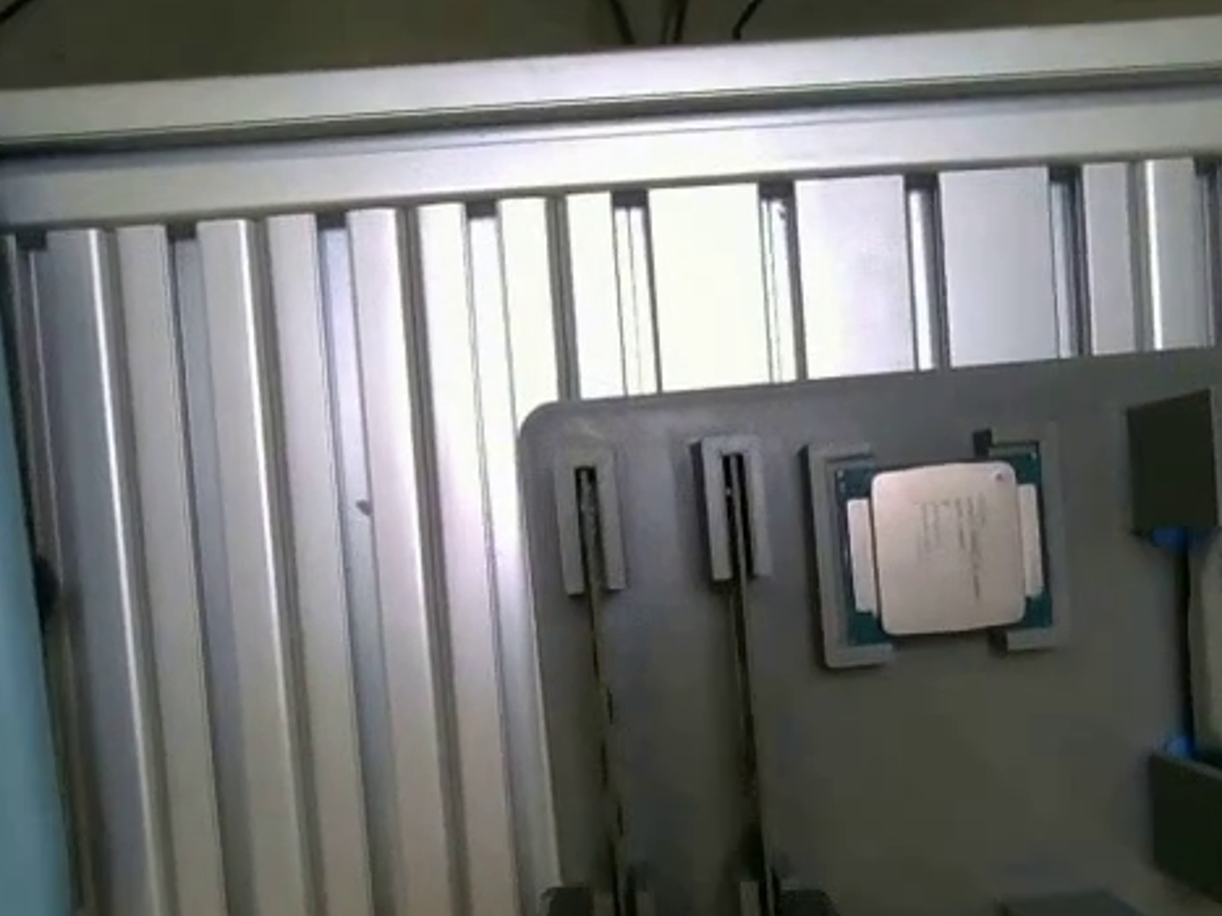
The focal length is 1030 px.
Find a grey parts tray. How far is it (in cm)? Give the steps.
Pixel: (951, 778)
Edges: (549, 713), (1184, 684)
Size in pixels = √((1184 − 549)² + (713 − 684)²) = 636 px
True size ≈ 17.2 cm
Distance from the camera = focal length × true size / size in pixels = 1030 × 17.2 / 636 = 27.9 cm
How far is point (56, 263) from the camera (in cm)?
27.7
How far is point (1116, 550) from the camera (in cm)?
27.6
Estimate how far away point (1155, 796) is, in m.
0.28
